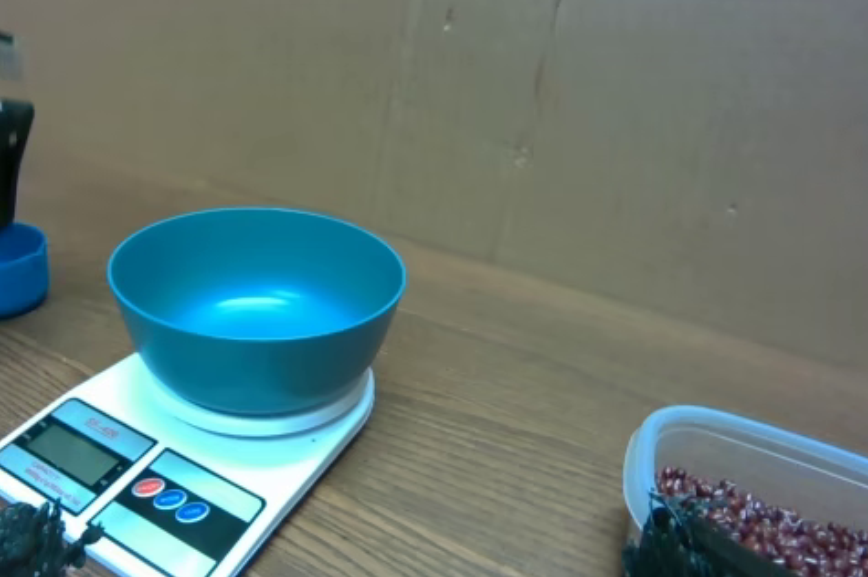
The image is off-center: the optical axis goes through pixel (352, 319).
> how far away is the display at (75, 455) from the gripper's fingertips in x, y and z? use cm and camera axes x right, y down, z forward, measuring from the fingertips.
(-14.6, 3.8, 21.7)
